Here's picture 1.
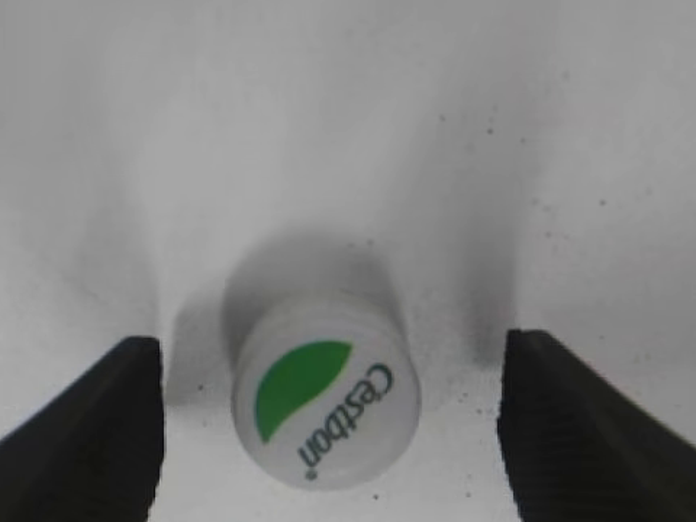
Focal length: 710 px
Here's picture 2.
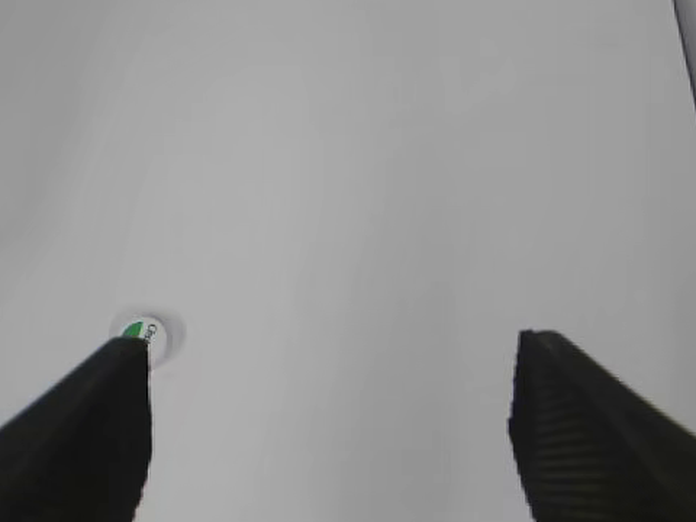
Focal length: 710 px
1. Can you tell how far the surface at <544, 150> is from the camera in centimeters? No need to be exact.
49 centimetres.
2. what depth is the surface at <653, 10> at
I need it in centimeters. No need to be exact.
53 centimetres.
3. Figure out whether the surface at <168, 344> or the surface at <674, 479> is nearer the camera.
The surface at <674, 479>.
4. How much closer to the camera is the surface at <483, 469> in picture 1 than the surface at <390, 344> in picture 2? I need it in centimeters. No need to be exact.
31 centimetres.
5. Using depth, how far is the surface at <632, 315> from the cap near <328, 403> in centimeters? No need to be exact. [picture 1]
5 centimetres.
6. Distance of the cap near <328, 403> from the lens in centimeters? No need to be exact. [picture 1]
11 centimetres.
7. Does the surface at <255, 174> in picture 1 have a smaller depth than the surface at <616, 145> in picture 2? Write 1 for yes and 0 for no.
1
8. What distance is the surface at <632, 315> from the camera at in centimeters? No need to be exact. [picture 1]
12 centimetres.
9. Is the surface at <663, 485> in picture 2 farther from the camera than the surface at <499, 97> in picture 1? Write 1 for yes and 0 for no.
0
